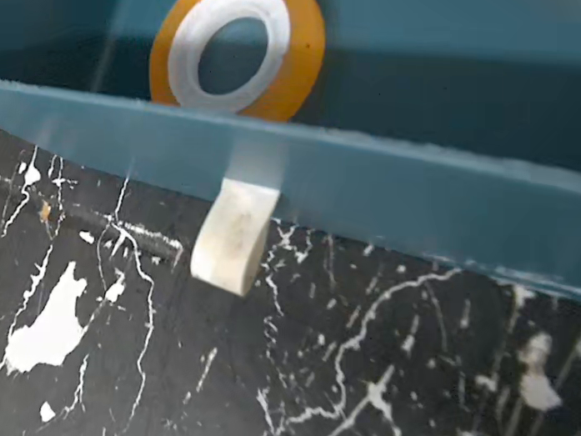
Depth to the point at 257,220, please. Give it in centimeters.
~12.0 cm
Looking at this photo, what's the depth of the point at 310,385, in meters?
~0.144 m
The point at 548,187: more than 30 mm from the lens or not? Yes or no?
yes
